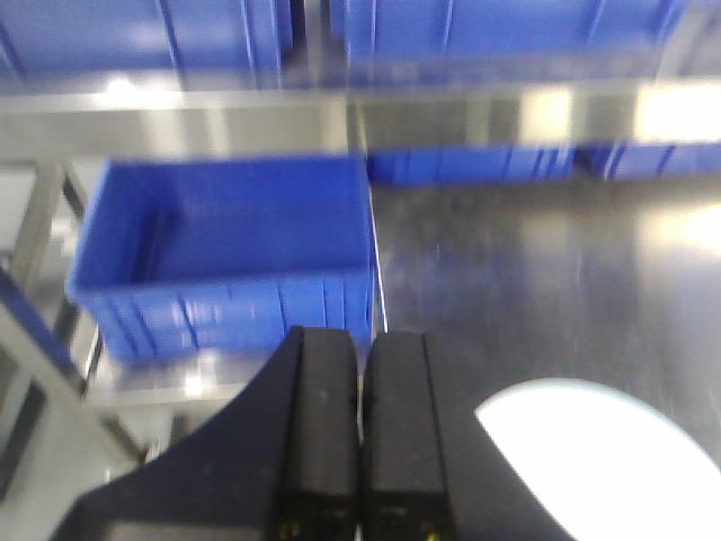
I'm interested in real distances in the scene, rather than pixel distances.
Straight-line distance, the spot at pixel 219,286 to the spot at pixel 170,96: 13.6 inches.
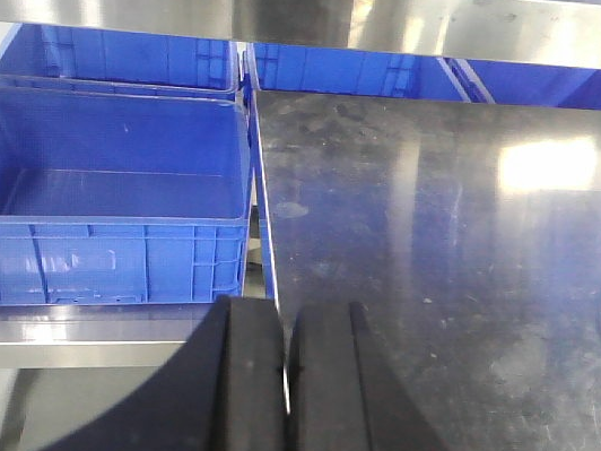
Straight-line distance, the spot at pixel 104,332 to the spot at pixel 434,445: 29.8 inches.
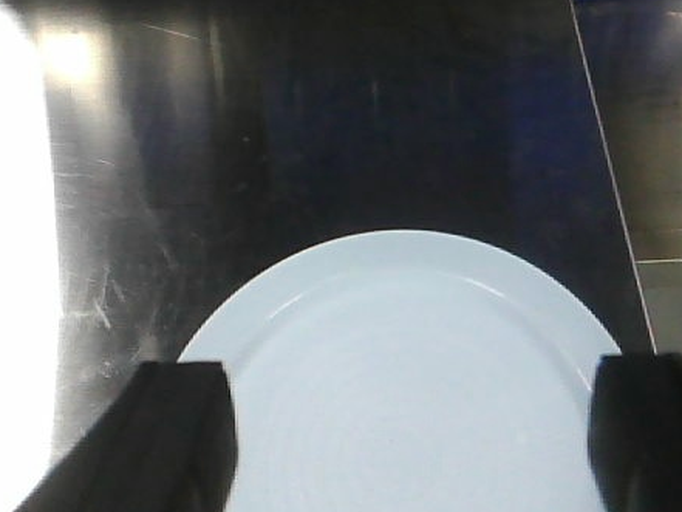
Straight-line distance, the spot at pixel 535,189 to the spot at pixel 257,390: 6.2 inches.
